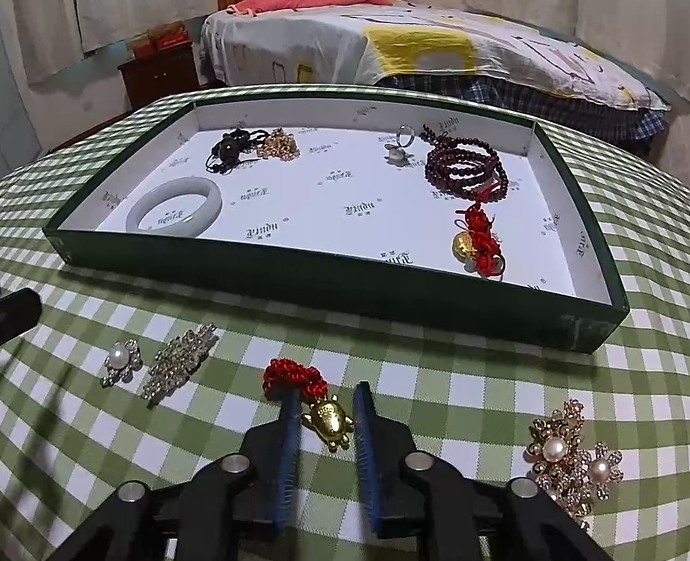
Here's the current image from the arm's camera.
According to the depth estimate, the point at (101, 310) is 16.0 cm from the camera.
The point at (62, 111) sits 159.8 cm from the camera.
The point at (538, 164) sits 23.7 cm from the camera.
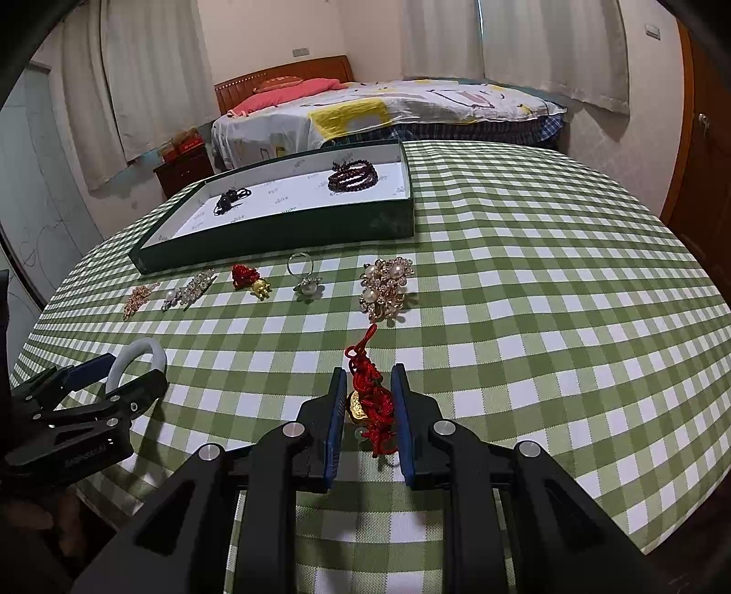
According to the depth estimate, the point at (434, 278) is 18.7 cm from the camera.
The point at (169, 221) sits 31.3 cm from the camera.
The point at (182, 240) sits 22.8 cm from the camera.
